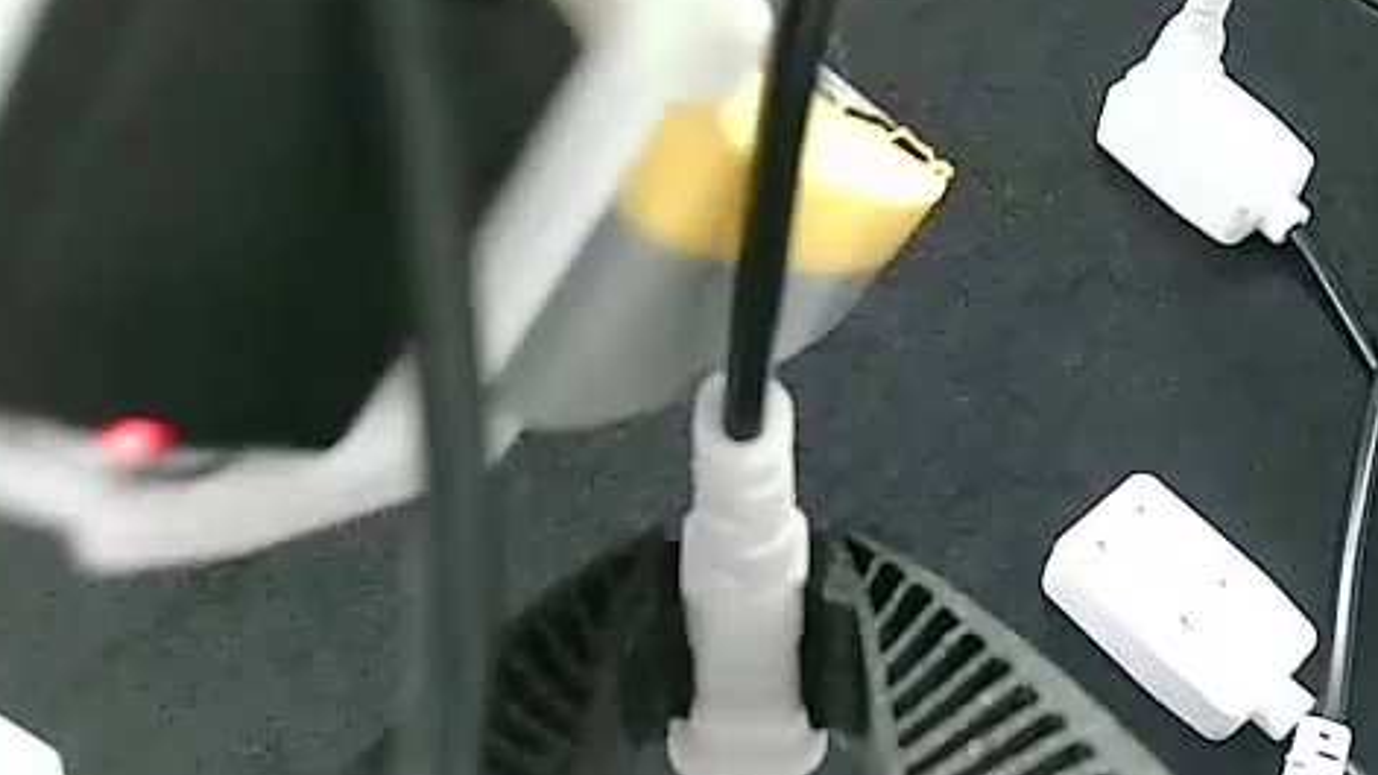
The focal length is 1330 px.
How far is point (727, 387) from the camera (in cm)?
11.4
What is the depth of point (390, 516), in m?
0.29
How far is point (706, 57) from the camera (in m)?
0.13
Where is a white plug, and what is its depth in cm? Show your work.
Location: (741, 647)
Opposite edges: (680, 580), (806, 588)
Size in pixels = sqrt((806 - 680)^2 + (588 - 580)^2) = 126 px
Actual size: about 1.2 cm
Distance from the camera = focal length * actual size / size in pixels = 1330 * 1.2 / 126 = 12.7 cm
